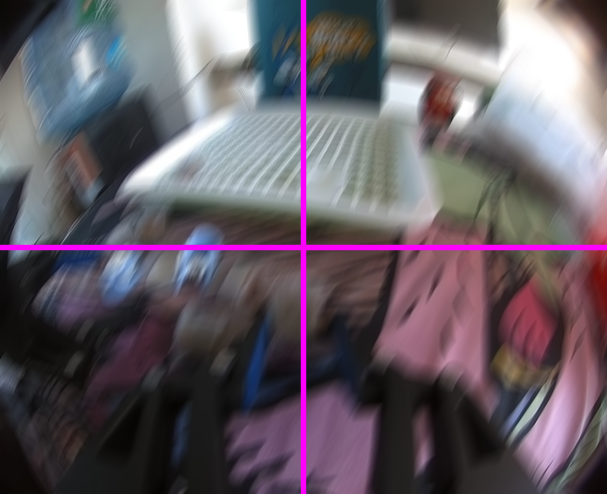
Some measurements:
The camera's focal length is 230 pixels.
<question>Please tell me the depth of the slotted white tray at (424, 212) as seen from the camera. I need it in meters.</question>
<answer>Looking through the camera, the slotted white tray at (424, 212) is about 0.131 m away.</answer>
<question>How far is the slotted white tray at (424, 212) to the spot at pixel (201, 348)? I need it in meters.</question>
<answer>A straight line from the slotted white tray at (424, 212) to the spot at pixel (201, 348) would be 0.152 m long.</answer>
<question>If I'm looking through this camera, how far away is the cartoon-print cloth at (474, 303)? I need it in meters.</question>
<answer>In camera coordinates, the cartoon-print cloth at (474, 303) has a depth of 0.123 m.</answer>
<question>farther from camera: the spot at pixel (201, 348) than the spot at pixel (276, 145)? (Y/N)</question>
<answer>N</answer>
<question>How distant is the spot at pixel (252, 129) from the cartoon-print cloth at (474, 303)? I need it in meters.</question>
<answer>The estimated distance from the spot at pixel (252, 129) to the cartoon-print cloth at (474, 303) is 0.350 m.</answer>
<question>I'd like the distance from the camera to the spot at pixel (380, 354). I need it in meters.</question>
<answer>The image puts the spot at pixel (380, 354) at a depth of 0.078 m.</answer>
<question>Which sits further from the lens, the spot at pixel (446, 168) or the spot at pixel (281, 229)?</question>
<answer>Of the spot at pixel (281, 229) and the spot at pixel (446, 168), the one sitting further away is the spot at pixel (446, 168).</answer>
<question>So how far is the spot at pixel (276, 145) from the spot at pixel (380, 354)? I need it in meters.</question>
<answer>The spot at pixel (380, 354) lies at a distance from the spot at pixel (276, 145) of about 0.263 m.</answer>
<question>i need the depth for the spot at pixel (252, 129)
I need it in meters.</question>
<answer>The camera sees the spot at pixel (252, 129) at a depth of 0.313 m.</answer>
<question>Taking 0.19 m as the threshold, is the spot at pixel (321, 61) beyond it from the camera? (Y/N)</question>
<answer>Y</answer>
